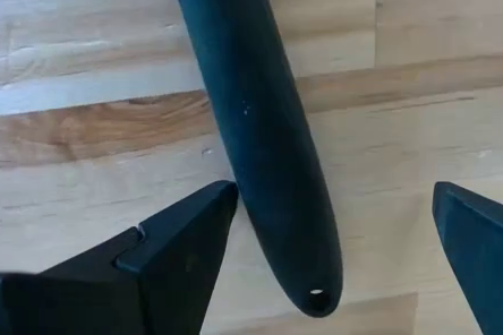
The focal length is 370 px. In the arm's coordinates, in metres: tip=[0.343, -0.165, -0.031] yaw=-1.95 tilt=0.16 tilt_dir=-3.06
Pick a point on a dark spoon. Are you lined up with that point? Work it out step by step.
Dark spoon: at (259, 120)
Where the gripper would land: (328, 198)
Gap right in the picture ~ -0.019 m
Gap up in the picture ~ 0.029 m
Picture right, in the arm's axes = (cos(yaw), sin(yaw)) = (cos(-1.95), sin(-1.95)) = (-0.370, -0.929)
Picture up, in the arm's axes = (-sin(yaw), cos(yaw)) = (0.929, -0.370)
Move = gap right * picture right + gap up * picture up = -0.019 * (-0.370, -0.929) + 0.029 * (0.929, -0.370) = (0.034, 0.007) m
New position = tip + move = (0.343, -0.165) + (0.034, 0.007) = (0.377, -0.158) m
Length of the move = sqrt(0.034**2 + 0.007**2) = 0.035 m
Lined up (within 0.02 m)? 0.035 >= 0.02, so no
